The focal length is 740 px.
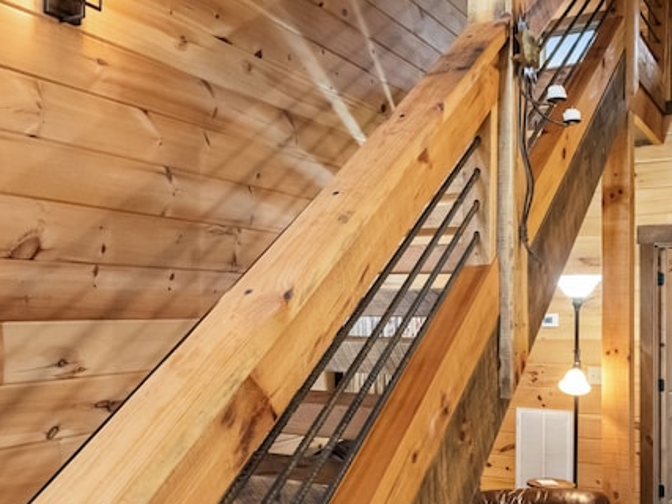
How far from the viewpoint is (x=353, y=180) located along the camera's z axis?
1.17 meters

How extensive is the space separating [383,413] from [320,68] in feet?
6.37

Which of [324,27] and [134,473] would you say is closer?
[134,473]

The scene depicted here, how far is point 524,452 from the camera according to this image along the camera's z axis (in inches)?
193

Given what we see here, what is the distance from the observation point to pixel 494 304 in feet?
5.62

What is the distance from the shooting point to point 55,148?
1.93m

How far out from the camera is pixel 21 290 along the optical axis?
1.84 metres

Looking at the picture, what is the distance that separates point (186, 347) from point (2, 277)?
1.12m

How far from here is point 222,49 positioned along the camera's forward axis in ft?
8.20

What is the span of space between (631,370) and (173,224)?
2.57 metres

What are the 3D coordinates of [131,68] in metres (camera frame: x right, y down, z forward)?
(-0.58, -0.52, 2.16)

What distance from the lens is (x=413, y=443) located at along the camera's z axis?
4.54 feet

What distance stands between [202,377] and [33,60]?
4.48 feet

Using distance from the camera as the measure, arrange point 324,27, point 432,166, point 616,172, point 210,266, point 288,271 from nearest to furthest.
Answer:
1. point 288,271
2. point 432,166
3. point 210,266
4. point 324,27
5. point 616,172

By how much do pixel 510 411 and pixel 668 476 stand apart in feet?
3.86

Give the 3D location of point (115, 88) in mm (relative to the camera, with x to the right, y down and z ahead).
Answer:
(-606, -450, 2111)

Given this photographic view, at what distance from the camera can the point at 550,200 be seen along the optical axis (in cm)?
222

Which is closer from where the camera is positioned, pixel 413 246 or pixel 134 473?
pixel 134 473

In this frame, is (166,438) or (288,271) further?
(288,271)

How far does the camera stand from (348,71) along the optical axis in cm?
322

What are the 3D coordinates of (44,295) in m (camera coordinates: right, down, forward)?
(-0.72, 0.11, 1.89)

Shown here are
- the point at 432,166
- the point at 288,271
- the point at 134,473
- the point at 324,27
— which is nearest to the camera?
the point at 134,473

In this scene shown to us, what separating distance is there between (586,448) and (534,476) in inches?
15.5
